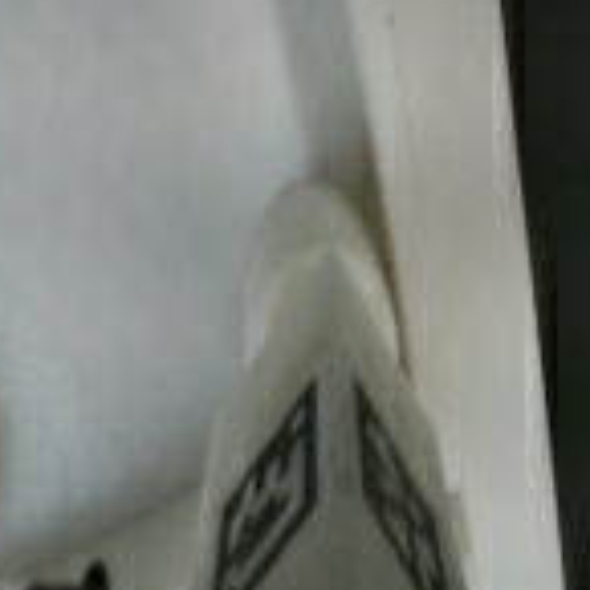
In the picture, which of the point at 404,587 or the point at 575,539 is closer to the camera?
the point at 404,587

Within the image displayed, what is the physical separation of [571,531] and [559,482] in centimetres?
1.0

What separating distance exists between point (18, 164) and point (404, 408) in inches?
3.78

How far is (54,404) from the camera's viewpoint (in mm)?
163

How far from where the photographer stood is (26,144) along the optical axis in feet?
0.491

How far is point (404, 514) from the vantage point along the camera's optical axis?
8.9cm

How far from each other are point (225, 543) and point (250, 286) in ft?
0.240

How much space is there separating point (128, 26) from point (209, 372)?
0.165 feet

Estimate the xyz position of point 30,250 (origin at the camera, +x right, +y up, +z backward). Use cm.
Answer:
(-6.2, 0.6, -15.5)

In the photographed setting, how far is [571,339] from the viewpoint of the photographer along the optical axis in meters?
0.166

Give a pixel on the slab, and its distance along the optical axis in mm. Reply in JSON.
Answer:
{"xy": [79, 83], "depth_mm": 147}

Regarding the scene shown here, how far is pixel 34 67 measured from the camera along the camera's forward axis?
146 mm

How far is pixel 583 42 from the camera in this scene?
151mm

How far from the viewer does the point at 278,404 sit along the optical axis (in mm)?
91

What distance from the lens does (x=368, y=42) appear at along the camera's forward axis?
120 mm

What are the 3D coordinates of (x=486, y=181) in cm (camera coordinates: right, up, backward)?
(3.9, 1.3, -12.7)

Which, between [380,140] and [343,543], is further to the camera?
[380,140]

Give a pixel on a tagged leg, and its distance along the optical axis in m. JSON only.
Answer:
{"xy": [303, 449], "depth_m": 0.090}

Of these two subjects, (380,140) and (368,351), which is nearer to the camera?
(368,351)
